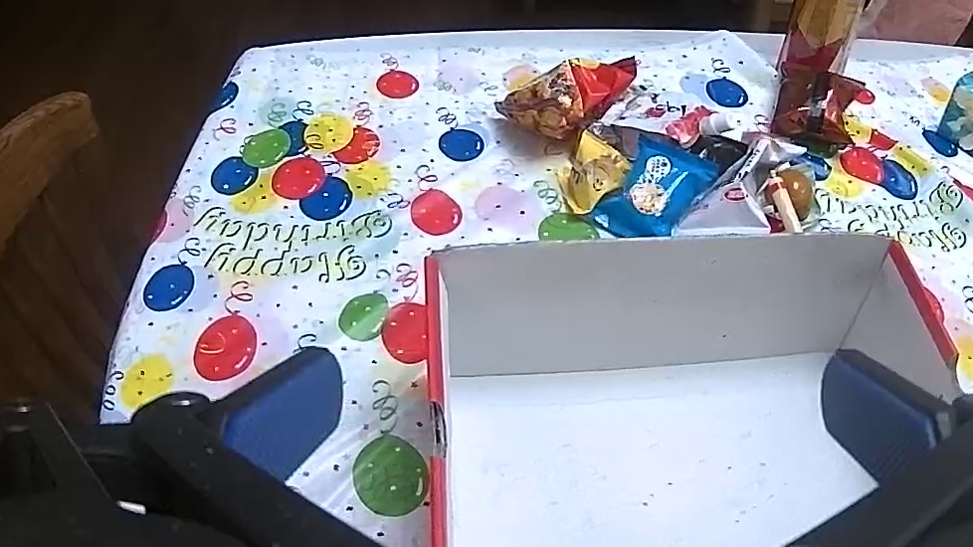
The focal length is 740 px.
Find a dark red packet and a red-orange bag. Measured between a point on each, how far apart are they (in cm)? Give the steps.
Dark red packet: pixel (817, 107), depth ≈ 66.0 cm
Red-orange bag: pixel (568, 97), depth ≈ 58.8 cm
Gap across the image ≈ 22.6 cm
Depth gap = 66.0 − 58.8 = 7.2 cm
Straight-line distance = √(gap across the image² + depth gap²) = √(22.6² + 7.2²) = 23.7 cm
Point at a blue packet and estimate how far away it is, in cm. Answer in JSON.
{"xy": [653, 187], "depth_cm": 55.7}
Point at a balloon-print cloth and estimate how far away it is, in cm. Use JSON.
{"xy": [285, 202], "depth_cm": 54.2}
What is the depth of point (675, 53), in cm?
78.4
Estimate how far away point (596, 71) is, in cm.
62.3
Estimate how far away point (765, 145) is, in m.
0.580
